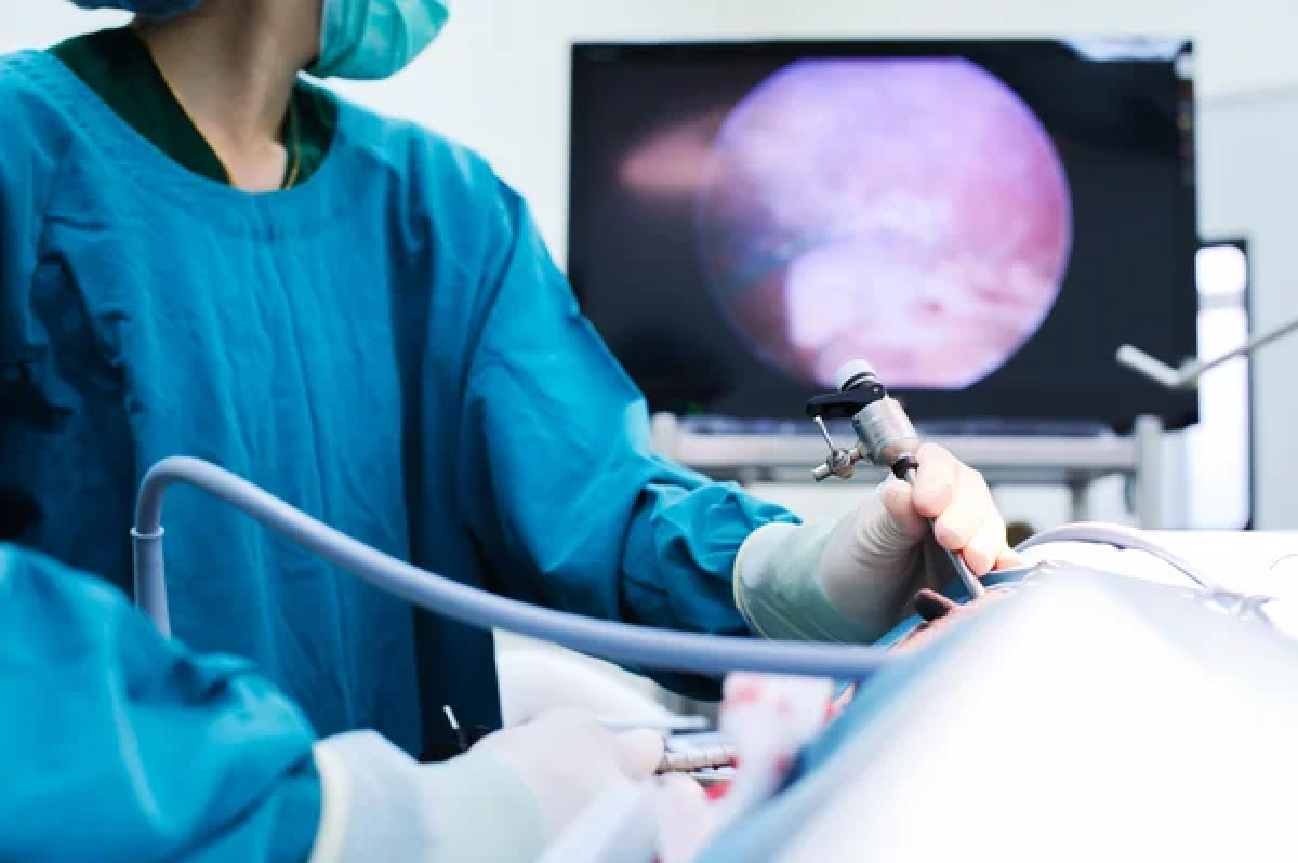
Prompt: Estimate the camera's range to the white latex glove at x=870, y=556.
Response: 113.2 centimetres

